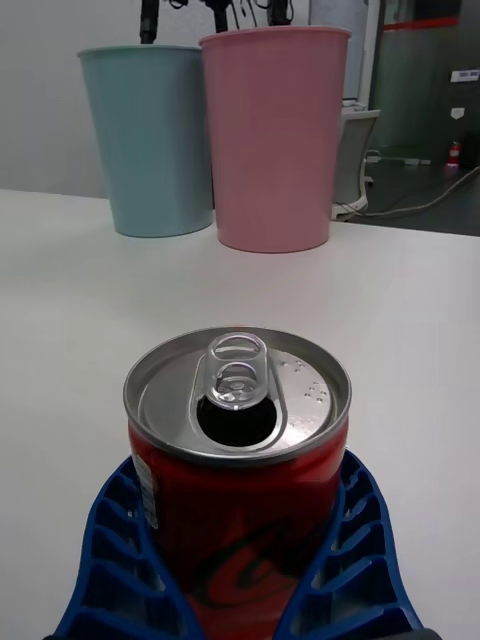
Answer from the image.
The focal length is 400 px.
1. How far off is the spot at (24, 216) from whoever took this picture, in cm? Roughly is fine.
The depth is 68 cm.
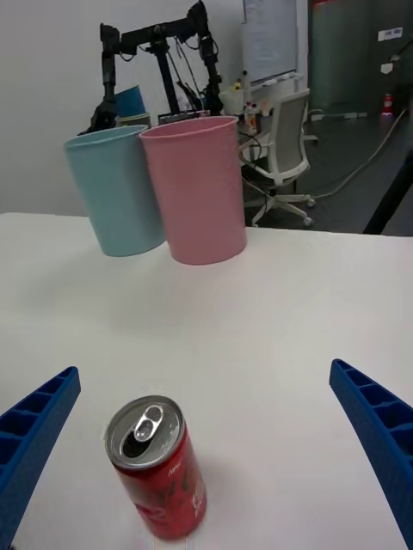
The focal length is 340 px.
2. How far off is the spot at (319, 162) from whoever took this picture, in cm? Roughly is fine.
The depth is 397 cm.
